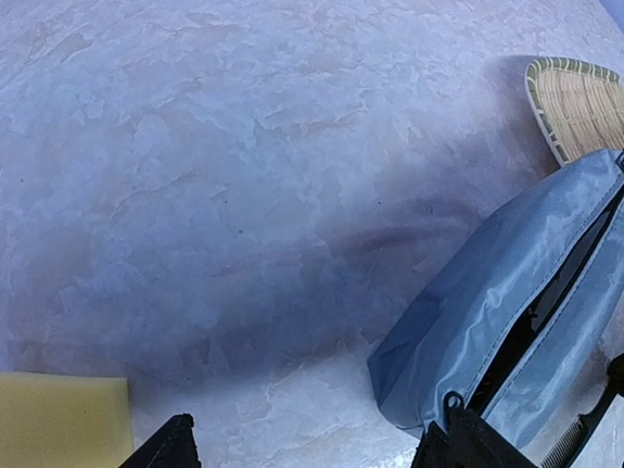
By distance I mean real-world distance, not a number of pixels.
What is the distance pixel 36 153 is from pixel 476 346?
28.4cm

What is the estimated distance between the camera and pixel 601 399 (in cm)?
23.4

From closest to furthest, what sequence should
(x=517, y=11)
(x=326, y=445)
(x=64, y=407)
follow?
(x=64, y=407), (x=326, y=445), (x=517, y=11)

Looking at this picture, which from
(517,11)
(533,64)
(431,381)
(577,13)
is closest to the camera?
(431,381)

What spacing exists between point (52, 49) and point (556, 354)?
1.291 feet

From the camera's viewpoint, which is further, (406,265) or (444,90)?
(444,90)

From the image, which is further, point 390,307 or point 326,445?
point 390,307

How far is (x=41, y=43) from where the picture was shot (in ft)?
0.78

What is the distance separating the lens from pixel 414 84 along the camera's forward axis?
28.3cm

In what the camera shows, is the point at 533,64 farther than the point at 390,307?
Yes

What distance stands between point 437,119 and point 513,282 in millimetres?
169

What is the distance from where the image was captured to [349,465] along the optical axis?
19.4 cm

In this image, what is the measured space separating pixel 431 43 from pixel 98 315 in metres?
0.33

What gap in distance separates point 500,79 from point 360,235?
0.22m

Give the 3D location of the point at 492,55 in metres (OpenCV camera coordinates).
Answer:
(0.174, -0.174, 0.317)

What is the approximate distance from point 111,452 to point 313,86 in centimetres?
26.1

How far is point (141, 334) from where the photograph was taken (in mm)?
197

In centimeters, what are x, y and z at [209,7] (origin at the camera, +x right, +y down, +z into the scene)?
(-8.5, -18.9, 27.4)

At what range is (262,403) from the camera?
19.8 centimetres

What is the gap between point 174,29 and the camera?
26.1 cm

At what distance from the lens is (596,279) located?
0.509 feet

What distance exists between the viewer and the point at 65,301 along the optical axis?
193mm

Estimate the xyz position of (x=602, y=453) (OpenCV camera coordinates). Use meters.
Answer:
(0.247, 0.184, 0.220)
